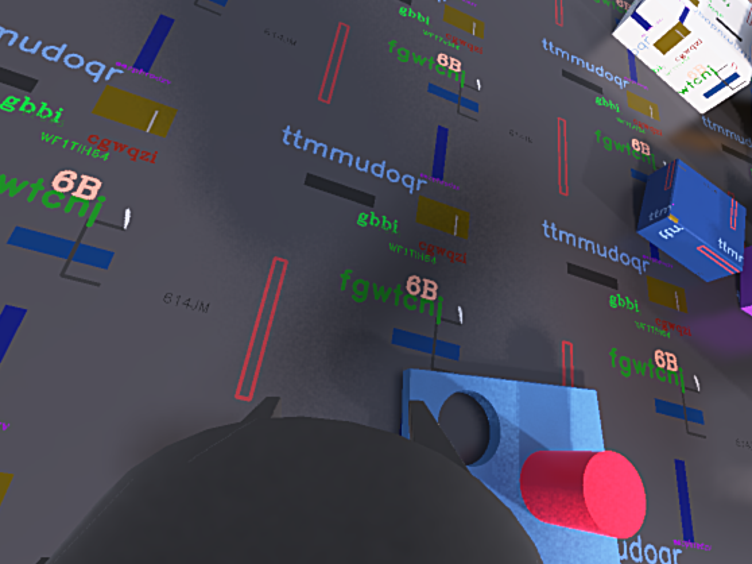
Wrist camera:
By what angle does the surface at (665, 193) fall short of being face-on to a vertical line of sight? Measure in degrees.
89°.

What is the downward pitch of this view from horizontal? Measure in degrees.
62°.

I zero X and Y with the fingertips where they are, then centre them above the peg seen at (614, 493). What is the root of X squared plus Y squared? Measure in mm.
117 mm.

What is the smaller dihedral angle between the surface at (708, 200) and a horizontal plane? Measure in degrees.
0°.

